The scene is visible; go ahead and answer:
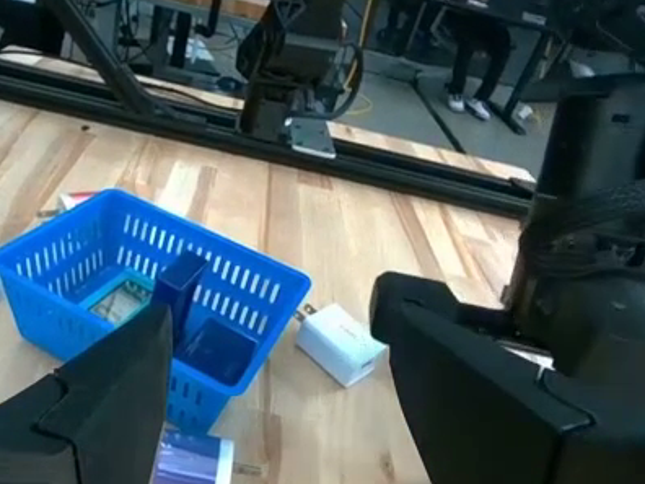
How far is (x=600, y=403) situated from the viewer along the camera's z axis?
2.79 inches

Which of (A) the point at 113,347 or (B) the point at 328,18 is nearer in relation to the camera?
(A) the point at 113,347

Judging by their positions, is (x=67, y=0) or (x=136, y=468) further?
(x=67, y=0)

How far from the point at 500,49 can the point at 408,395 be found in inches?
170.09

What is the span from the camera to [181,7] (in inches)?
55.45

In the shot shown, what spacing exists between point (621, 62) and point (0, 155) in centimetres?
45.7

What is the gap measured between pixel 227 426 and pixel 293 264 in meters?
0.18

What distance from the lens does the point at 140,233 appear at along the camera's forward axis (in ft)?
1.14

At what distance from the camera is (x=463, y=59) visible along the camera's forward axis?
406.6cm

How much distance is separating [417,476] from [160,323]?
256mm

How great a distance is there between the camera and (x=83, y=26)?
0.50 m

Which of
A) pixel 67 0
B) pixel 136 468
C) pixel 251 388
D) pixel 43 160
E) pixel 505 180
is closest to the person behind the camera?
pixel 136 468

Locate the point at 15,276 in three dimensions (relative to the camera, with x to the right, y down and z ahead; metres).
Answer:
(-0.157, 0.018, 0.252)

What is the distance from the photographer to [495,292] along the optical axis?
0.50 meters

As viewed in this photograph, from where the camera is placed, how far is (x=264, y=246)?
0.45 m

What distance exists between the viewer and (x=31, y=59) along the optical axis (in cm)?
62.1

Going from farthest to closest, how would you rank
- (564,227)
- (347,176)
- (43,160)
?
(347,176), (43,160), (564,227)

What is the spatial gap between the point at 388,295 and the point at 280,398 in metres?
0.10

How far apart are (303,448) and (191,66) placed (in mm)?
3024

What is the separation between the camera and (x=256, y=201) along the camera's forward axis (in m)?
0.51

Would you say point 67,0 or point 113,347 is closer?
point 113,347

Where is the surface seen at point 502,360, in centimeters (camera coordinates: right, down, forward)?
(2.6, 1.7, 8.2)

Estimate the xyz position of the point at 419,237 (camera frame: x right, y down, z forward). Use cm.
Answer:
(9.4, -0.5, 55.2)
